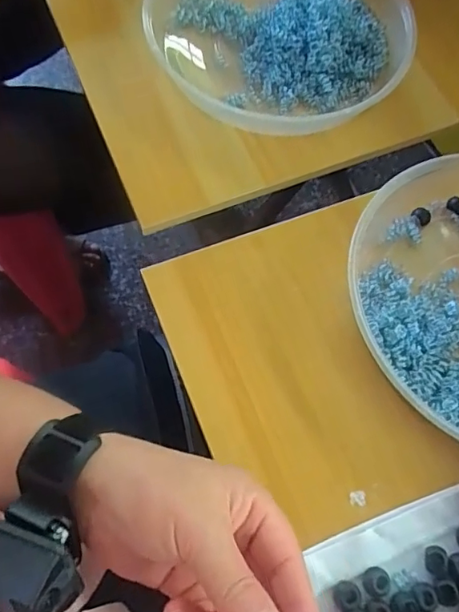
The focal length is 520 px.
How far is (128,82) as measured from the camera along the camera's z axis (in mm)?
495

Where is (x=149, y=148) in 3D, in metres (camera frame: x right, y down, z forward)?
(-0.075, -0.149, 0.489)

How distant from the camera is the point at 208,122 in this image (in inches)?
18.10

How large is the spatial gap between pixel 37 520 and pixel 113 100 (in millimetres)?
382

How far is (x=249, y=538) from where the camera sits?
0.276 m

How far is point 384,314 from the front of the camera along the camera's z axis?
1.211ft

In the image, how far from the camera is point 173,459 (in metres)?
0.283

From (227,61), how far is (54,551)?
1.311ft

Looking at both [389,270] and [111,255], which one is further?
[111,255]

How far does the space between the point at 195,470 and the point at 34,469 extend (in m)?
0.082

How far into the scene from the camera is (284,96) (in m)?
0.451

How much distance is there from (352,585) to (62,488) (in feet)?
0.590

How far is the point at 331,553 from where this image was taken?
1.066 feet

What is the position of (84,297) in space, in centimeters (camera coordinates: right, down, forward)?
(-26.1, -1.6, 94.5)

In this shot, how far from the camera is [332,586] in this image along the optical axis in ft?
1.044

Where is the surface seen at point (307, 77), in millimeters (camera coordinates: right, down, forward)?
(68, -200, 450)

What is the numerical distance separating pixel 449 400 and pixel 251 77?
12.21 inches

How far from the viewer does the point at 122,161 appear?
0.499 m

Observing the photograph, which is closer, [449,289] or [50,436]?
[50,436]

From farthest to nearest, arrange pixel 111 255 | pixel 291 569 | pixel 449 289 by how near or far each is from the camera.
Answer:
pixel 111 255 → pixel 449 289 → pixel 291 569

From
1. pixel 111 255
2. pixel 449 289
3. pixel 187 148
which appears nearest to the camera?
pixel 449 289

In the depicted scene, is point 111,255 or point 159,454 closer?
point 159,454

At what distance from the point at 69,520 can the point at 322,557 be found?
154 mm
